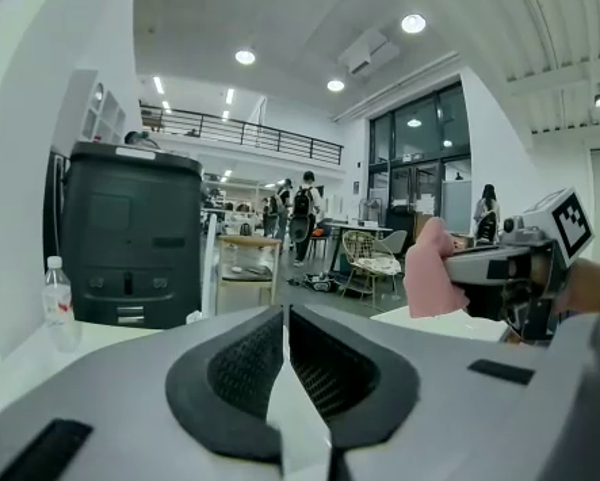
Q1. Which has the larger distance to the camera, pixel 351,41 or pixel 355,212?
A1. pixel 355,212

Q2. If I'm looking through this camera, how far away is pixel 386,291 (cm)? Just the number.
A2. 254

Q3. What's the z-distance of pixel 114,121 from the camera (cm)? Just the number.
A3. 158

